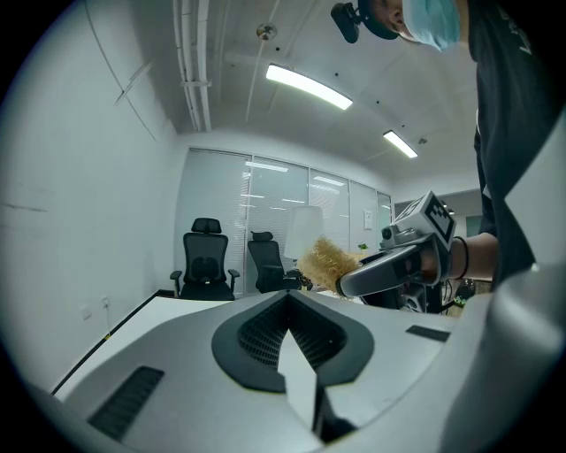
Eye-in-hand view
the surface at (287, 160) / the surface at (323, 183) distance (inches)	34.0
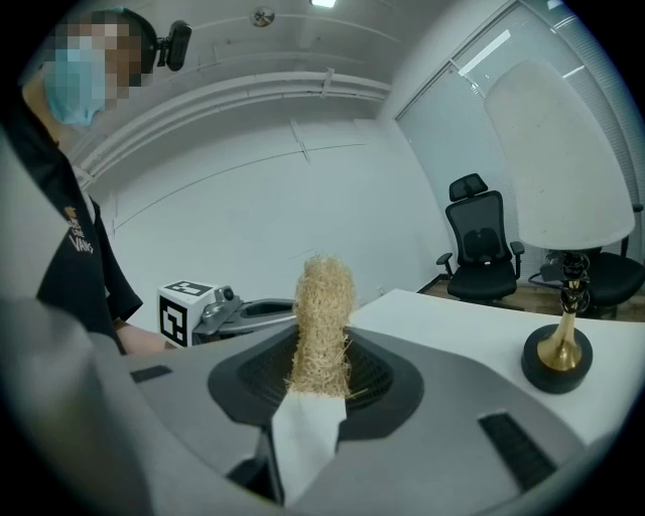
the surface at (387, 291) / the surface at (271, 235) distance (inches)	55.5
